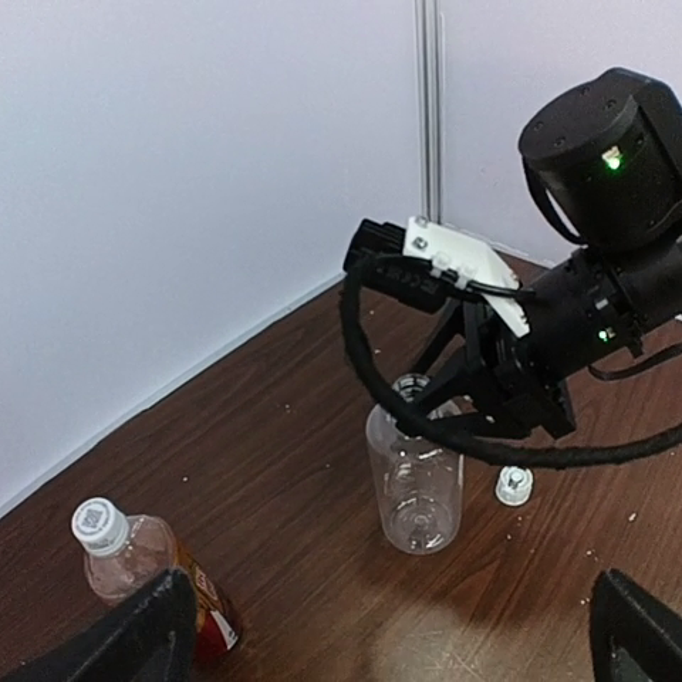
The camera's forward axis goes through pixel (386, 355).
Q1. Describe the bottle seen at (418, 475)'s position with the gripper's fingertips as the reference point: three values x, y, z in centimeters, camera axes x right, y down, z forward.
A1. (2.0, 2.9, 22.6)

